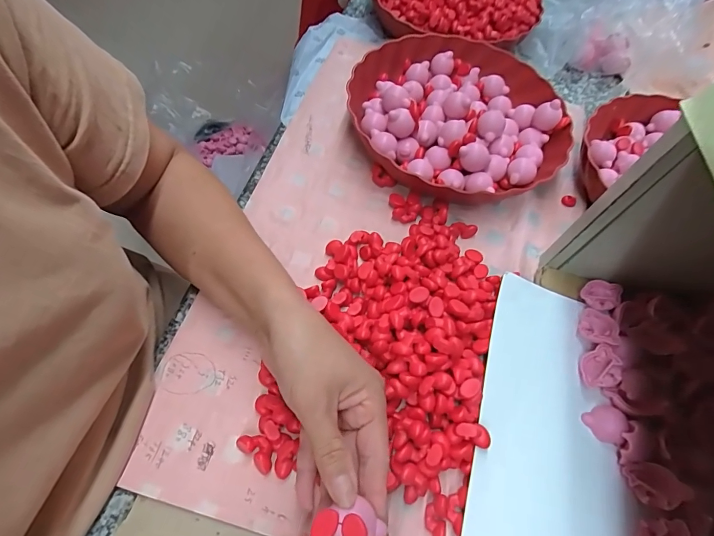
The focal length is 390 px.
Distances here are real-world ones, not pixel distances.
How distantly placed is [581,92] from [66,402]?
2.118 feet

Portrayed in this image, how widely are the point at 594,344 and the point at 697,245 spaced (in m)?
0.10

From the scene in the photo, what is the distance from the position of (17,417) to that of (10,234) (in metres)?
0.09

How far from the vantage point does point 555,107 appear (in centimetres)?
41.5

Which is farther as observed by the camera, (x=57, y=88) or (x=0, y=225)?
(x=57, y=88)

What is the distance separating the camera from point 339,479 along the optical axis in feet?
0.73

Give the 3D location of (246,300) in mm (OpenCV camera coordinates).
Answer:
(-78, 23, 273)

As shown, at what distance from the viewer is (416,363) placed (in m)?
0.29

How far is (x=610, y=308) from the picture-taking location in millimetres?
340

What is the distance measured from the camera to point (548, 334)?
327 millimetres

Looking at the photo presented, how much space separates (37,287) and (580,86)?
0.63 m

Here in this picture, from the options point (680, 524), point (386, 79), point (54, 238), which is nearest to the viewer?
point (54, 238)

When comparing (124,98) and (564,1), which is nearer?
(124,98)

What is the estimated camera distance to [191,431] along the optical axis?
28.6 cm

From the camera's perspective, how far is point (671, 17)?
1.506 feet

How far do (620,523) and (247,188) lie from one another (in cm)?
41.9

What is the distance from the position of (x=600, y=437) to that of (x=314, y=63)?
1.656ft

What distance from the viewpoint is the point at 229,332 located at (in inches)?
12.91

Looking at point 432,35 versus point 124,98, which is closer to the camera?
point 124,98

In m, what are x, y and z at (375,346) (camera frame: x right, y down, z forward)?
(0.014, 0.062, 0.303)

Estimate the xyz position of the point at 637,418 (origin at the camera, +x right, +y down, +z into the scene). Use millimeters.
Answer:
(211, 113, 290)

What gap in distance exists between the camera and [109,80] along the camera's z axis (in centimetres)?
25.6

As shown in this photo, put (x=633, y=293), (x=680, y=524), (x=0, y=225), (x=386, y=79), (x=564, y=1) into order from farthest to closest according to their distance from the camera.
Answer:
(x=564, y=1), (x=386, y=79), (x=633, y=293), (x=680, y=524), (x=0, y=225)
